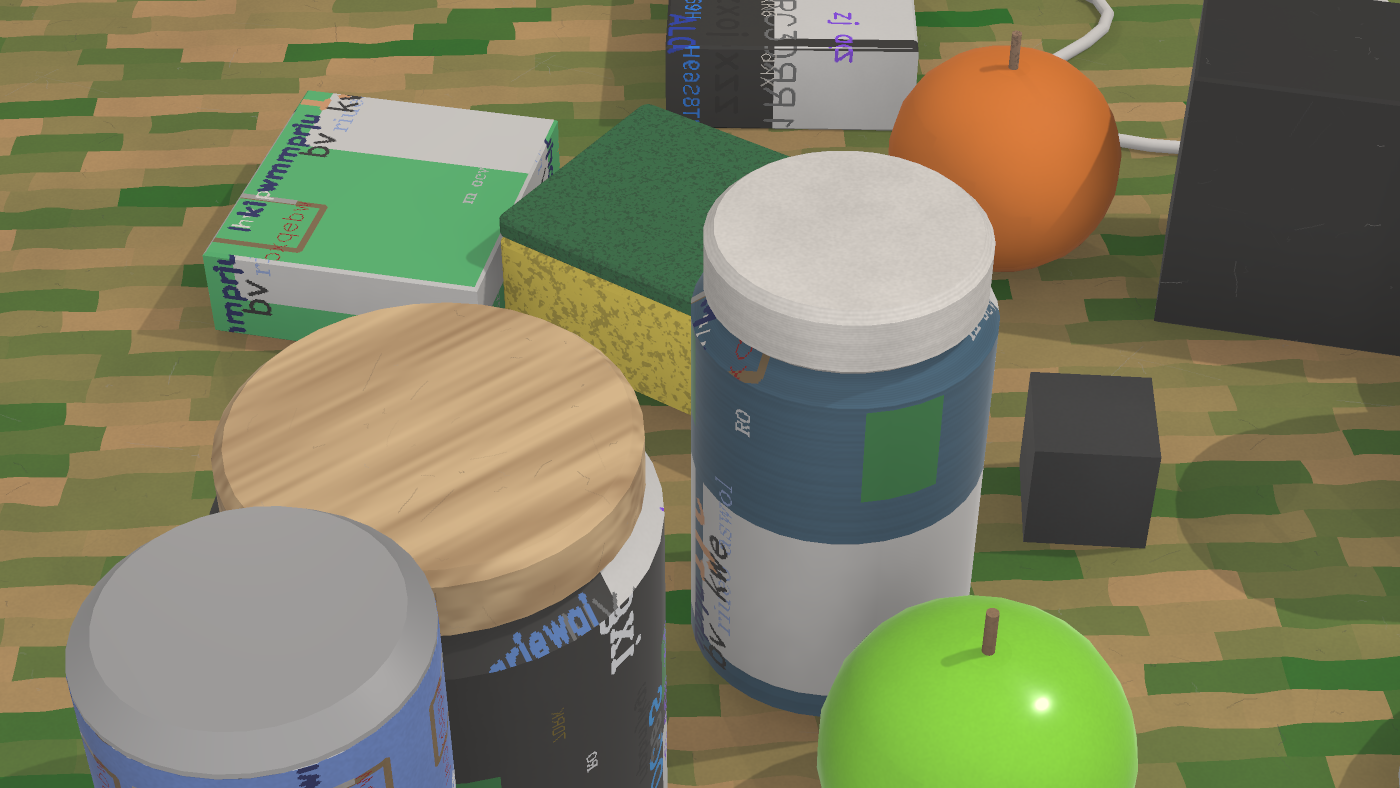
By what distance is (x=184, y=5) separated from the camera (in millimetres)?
715

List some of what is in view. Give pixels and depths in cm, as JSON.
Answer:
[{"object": "box", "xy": [373, 213], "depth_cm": 58.5}, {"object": "jar", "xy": [487, 520], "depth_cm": 37.0}]

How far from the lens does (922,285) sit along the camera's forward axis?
0.420 metres

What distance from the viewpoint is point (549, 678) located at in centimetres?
37.8

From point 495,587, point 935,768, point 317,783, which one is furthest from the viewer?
point 935,768

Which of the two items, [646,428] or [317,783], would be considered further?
[646,428]

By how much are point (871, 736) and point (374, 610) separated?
12.9 cm

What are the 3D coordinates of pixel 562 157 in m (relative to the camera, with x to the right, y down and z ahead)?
(-0.039, -0.068, 0.650)

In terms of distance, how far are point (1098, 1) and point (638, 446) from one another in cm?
37.7

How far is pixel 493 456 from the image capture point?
382 millimetres

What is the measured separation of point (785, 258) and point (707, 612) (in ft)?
0.301

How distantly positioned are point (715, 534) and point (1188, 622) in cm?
11.8

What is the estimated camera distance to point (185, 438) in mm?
556

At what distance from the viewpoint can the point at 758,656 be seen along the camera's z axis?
18.66 inches

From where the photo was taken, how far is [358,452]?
0.383 m

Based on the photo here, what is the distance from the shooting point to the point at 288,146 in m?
0.609

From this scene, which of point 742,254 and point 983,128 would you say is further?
point 983,128

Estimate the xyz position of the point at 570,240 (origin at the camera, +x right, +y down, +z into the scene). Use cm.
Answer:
(-3.2, -3.8, 55.5)
